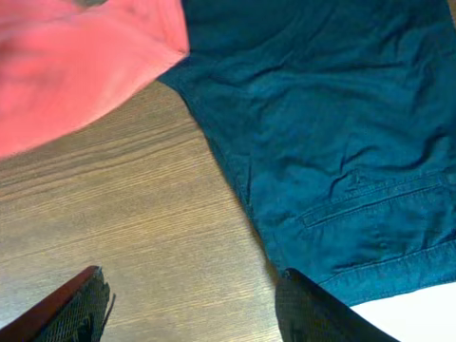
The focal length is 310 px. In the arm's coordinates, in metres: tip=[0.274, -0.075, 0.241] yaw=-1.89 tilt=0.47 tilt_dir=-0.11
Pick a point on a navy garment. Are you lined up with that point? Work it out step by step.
Navy garment: pixel (324, 85)
Going straight down, the gripper lands at: (215, 209)
Offset right in the picture ≈ 0.114 m
Offset up in the picture ≈ 0.131 m
Picture right, in the arm's axes = (cos(yaw), sin(yaw)) = (cos(-1.89), sin(-1.89)) = (-0.314, -0.949)
Picture up, in the arm's axes = (-sin(yaw), cos(yaw)) = (0.949, -0.314)
Move = offset right · picture right + offset up · picture up = 0.114 · (-0.314, -0.949) + 0.131 · (0.949, -0.314) = (0.089, -0.149) m
Goal = tip + move = (0.274, -0.075) + (0.089, -0.149) = (0.363, -0.224) m
Distance to move = √(0.089² + (-0.149)²) = 0.174 m
Lined up (within 0.02 m)? 0.174 ≥ 0.02, so no
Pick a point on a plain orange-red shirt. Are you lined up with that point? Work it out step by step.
Plain orange-red shirt: pixel (9, 72)
Going straight down, the gripper lands at: (215, 209)
Offset right in the picture ≈ -0.229 m
Offset up in the picture ≈ 0.152 m
Picture right, in the arm's axes = (cos(yaw), sin(yaw)) = (cos(-1.89), sin(-1.89)) = (-0.314, -0.949)
Picture up, in the arm's axes = (-sin(yaw), cos(yaw)) = (0.949, -0.314)
Move = offset right · picture right + offset up · picture up = -0.229 · (-0.314, -0.949) + 0.152 · (0.949, -0.314) = (0.216, 0.170) m
Goal = tip + move = (0.274, -0.075) + (0.216, 0.170) = (0.490, 0.095) m
Distance to move = √(0.216² + 0.170²) = 0.275 m
Lined up (within 0.02 m)? 0.275 ≥ 0.02, so no
